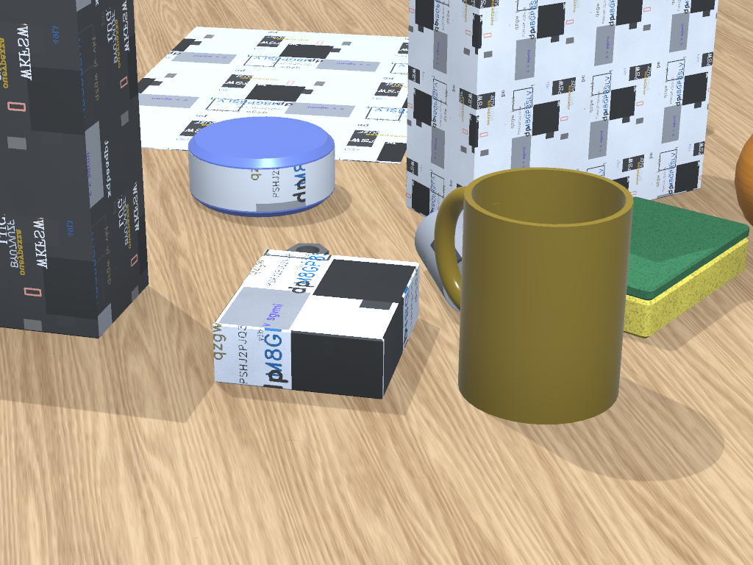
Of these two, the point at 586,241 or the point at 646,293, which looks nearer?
the point at 586,241

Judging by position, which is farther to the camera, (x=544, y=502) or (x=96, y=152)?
(x=96, y=152)

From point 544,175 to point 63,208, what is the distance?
22.0cm

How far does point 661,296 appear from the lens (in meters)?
0.760

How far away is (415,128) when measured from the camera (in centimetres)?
89.3

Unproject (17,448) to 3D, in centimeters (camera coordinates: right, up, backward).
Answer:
(-14.9, -6.9, -66.0)

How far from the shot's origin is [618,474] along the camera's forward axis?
2.117 feet

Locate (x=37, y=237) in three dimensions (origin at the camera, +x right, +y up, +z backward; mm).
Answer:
(-158, 21, -741)

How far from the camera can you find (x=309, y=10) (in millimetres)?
1337

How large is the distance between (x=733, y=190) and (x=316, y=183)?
0.250 metres

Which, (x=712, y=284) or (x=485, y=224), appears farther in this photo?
(x=712, y=284)

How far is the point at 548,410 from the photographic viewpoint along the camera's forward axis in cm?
68.0

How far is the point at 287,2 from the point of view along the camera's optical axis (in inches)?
53.61

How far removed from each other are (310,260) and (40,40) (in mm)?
165

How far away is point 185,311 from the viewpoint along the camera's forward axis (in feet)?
2.576

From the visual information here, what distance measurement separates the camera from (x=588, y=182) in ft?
2.308

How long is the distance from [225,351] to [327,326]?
1.87 inches
